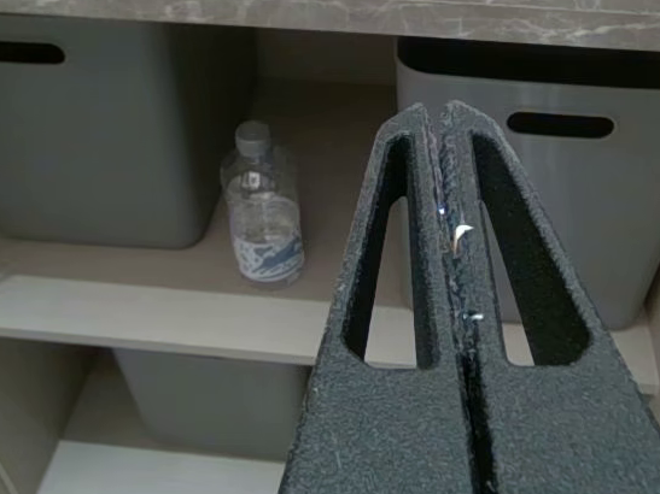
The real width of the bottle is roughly 6.6 centimetres.
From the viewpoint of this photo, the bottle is 70.3 centimetres away.
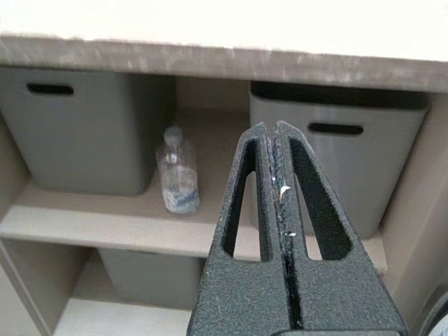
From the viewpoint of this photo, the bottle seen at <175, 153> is 70.2 centimetres away.
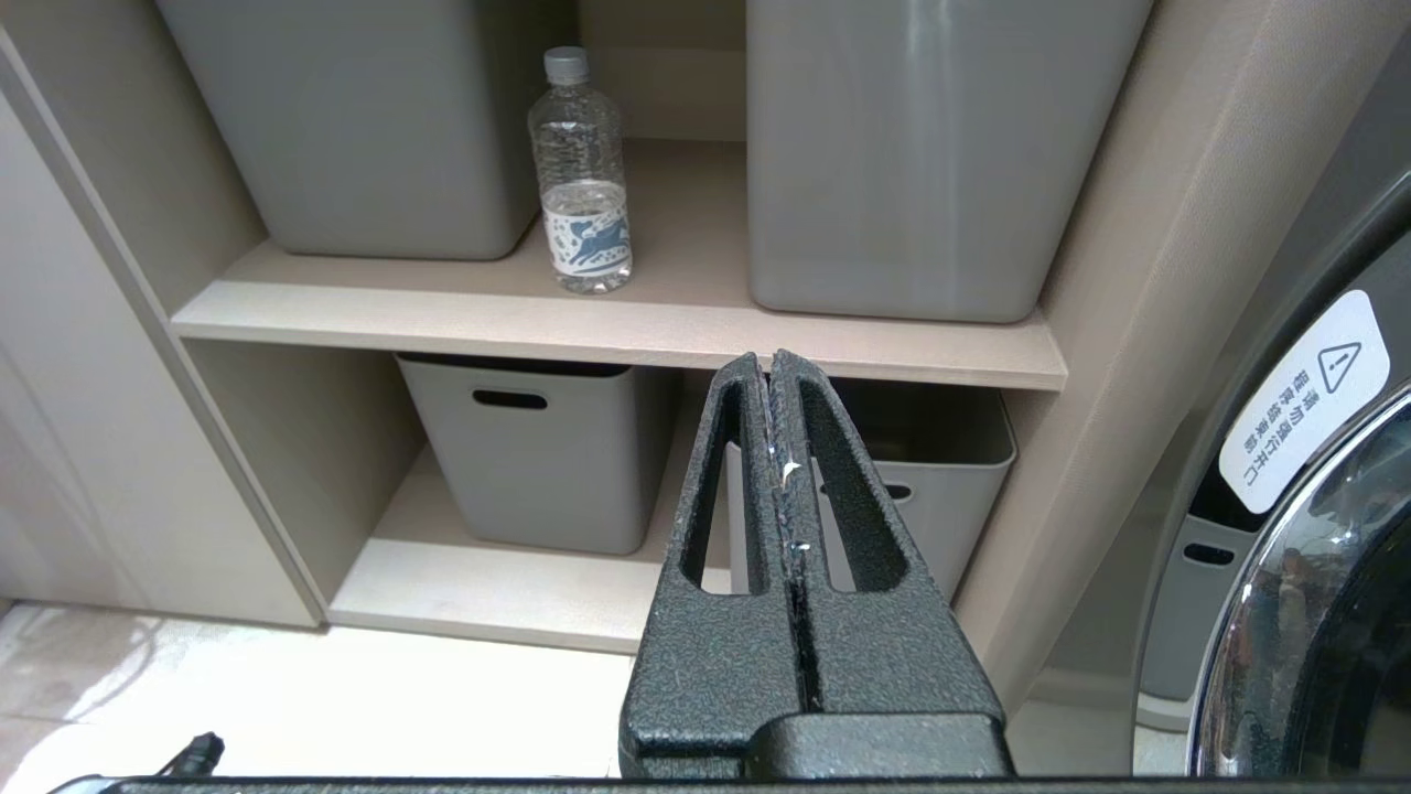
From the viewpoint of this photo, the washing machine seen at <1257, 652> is 30.3 centimetres away.
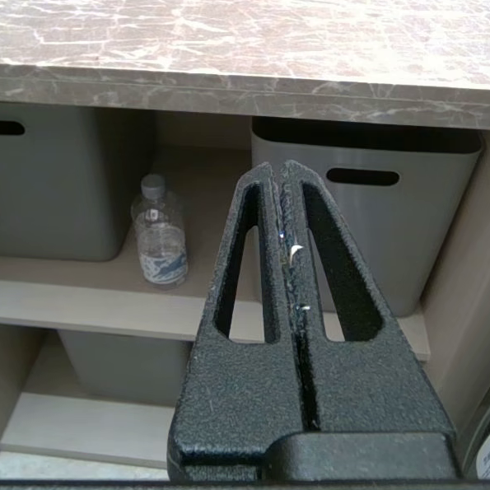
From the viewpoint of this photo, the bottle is 70.3 centimetres away.
